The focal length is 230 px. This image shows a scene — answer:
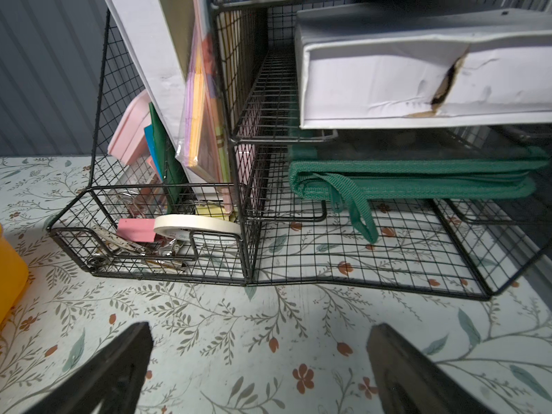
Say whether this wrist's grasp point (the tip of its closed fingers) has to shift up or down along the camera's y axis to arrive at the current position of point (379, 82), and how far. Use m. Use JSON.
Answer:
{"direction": "up", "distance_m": 0.114}

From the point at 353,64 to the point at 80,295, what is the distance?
313mm

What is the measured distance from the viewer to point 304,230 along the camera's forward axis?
281mm

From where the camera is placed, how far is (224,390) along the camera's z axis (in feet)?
0.580

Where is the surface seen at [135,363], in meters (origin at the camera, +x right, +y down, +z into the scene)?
(-0.051, 0.053, 0.082)

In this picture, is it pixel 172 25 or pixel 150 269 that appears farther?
pixel 150 269

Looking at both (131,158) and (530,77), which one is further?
(131,158)

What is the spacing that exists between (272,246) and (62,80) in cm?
48.4

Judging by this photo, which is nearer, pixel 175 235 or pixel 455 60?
pixel 455 60

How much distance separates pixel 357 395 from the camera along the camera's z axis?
17.4 cm

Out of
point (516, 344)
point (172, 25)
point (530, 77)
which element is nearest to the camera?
point (530, 77)

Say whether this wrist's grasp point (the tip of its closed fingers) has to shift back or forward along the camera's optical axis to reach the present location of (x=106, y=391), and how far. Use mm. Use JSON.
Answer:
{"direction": "back", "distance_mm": 28}

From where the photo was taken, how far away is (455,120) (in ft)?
0.456

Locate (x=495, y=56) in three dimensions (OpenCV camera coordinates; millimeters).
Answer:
(109, -70, 122)

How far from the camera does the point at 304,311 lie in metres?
0.217

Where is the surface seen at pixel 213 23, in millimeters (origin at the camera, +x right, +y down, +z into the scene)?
(-29, -78, 103)

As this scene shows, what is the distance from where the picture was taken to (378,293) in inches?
8.89

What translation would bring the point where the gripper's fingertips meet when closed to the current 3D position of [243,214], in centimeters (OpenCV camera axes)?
(-2.0, -4.4, 8.2)

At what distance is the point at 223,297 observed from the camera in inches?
9.01

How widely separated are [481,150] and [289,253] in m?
0.177

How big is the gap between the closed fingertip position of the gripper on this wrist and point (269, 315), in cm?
12.7

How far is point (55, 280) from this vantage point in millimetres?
247

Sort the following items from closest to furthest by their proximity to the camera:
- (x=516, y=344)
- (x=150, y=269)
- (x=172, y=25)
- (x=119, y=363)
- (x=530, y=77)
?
(x=119, y=363)
(x=530, y=77)
(x=172, y=25)
(x=516, y=344)
(x=150, y=269)

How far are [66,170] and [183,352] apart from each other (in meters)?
0.441

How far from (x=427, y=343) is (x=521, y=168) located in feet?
0.446

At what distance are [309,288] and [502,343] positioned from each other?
151 millimetres

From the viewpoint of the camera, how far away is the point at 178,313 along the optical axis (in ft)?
0.716
